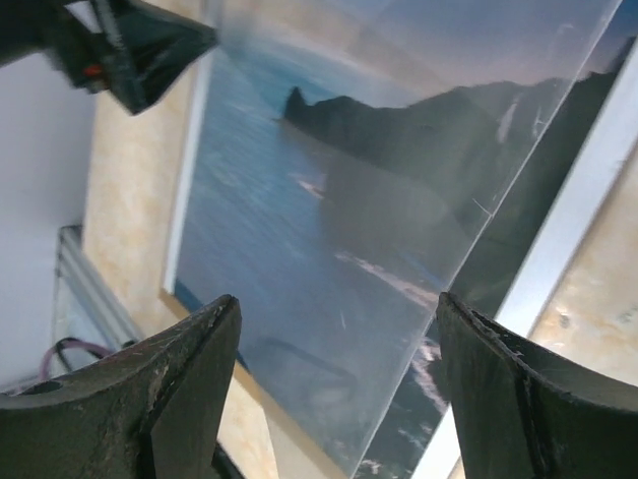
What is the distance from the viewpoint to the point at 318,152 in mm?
273

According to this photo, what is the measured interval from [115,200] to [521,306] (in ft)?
1.419

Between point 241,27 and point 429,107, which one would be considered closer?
point 429,107

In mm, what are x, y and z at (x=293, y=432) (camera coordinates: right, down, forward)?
(-19, 145, 329)

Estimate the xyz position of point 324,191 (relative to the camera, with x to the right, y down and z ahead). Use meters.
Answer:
(0.004, -0.030, 0.274)

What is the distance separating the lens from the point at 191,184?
0.376m

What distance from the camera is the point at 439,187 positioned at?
22.0 centimetres

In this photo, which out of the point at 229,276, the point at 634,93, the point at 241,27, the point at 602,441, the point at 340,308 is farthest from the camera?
the point at 229,276

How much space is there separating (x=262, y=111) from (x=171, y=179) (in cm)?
13.9

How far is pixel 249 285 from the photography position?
339 mm

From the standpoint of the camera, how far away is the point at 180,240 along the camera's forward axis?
403 millimetres

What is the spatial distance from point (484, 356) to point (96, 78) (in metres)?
0.283

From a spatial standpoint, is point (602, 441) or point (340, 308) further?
point (340, 308)

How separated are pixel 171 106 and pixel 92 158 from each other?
0.600ft

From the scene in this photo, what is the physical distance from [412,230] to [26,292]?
61.3 cm

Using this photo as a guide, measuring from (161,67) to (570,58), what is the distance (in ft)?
0.781

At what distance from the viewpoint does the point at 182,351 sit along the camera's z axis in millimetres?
99

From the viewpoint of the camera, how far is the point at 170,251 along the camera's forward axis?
418 mm

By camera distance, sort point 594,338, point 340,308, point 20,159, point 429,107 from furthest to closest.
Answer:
1. point 20,159
2. point 340,308
3. point 429,107
4. point 594,338

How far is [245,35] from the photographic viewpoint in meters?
0.306

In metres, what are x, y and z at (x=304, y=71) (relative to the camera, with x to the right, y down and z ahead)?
(-0.009, -0.103, 0.273)

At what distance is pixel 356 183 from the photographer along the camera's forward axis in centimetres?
25.6

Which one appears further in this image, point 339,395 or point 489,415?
point 339,395
